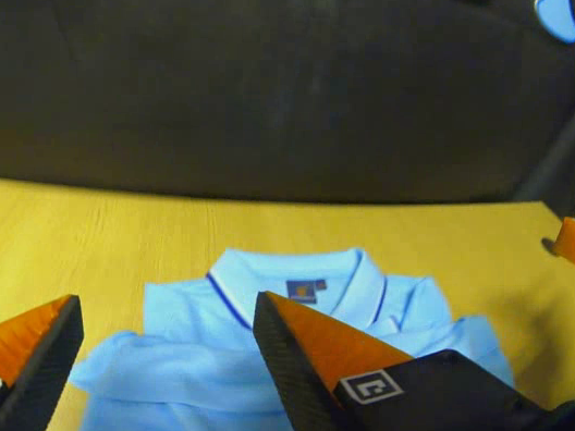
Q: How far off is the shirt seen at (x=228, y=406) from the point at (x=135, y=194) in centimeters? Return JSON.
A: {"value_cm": 27.6}
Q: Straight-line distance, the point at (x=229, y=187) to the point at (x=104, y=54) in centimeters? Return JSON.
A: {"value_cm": 20.6}
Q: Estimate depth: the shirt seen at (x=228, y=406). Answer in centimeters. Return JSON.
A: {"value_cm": 19.8}
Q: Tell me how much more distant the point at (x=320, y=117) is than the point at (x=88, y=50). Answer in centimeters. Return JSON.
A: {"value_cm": 10.4}
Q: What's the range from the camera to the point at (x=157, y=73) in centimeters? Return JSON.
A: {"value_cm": 26.2}
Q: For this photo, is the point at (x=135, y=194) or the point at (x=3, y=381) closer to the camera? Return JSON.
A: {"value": "point at (x=3, y=381)"}
